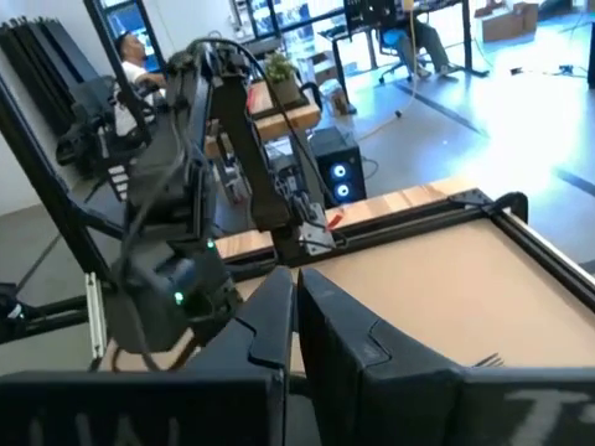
Point (588, 423) sits 4 centimetres from the camera.
Point (449, 120) sits 364 centimetres from the camera.
Point (172, 326) sits 30 centimetres from the camera.
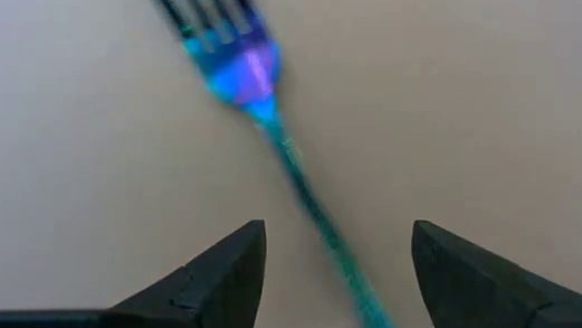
Point (263, 188) sits 12 centimetres from the camera.
Point (193, 106) sits 12 centimetres from the camera.
Point (350, 133) sits 12 centimetres from the camera.
